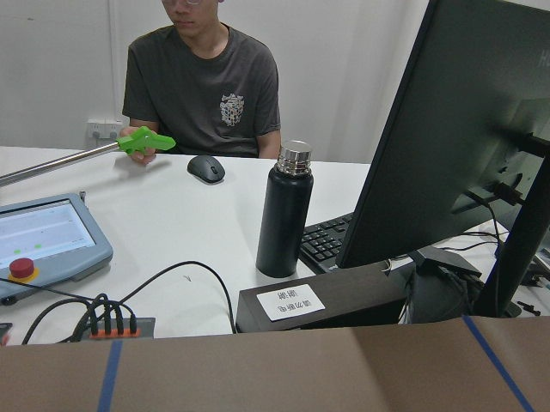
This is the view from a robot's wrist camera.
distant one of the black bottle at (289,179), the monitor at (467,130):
the black bottle
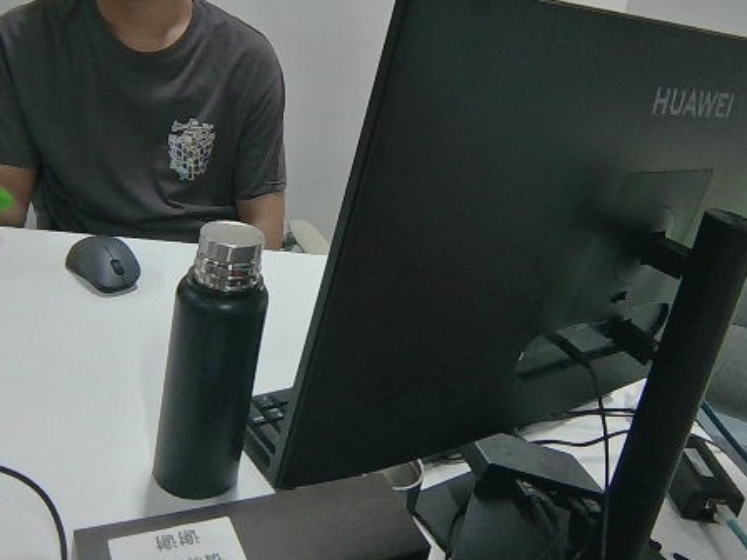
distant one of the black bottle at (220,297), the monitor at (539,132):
the black bottle
